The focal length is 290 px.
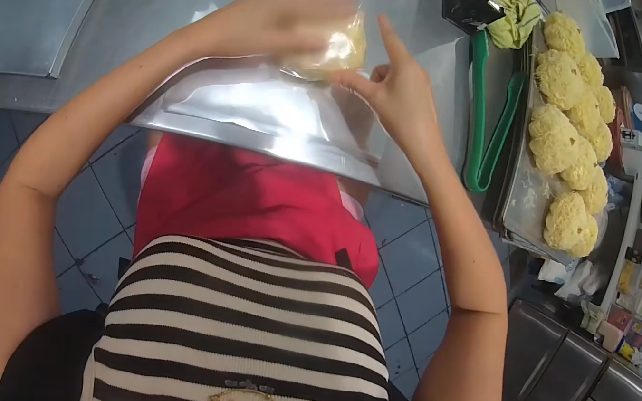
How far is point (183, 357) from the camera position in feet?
0.489

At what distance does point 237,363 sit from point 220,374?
0.015 meters

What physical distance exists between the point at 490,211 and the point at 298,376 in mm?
394

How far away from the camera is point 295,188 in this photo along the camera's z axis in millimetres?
447

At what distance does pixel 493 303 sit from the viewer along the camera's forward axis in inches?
10.13

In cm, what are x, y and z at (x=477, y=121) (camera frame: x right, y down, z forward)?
(22.0, -11.5, 35.9)

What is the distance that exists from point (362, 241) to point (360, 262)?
33mm

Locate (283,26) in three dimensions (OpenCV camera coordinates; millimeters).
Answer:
(-28, -148, 215)

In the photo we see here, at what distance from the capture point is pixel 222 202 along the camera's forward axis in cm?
39.3

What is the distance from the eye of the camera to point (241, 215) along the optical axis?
372 millimetres

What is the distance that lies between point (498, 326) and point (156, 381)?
12.26 inches

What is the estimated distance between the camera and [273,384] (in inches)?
6.22

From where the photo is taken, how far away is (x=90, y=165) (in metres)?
0.874

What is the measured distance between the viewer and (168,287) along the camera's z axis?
188mm

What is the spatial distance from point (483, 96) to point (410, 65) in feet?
0.646

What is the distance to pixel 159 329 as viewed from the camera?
0.521 ft

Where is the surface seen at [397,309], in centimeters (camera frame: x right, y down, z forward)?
(40.2, 54.7, 139.3)
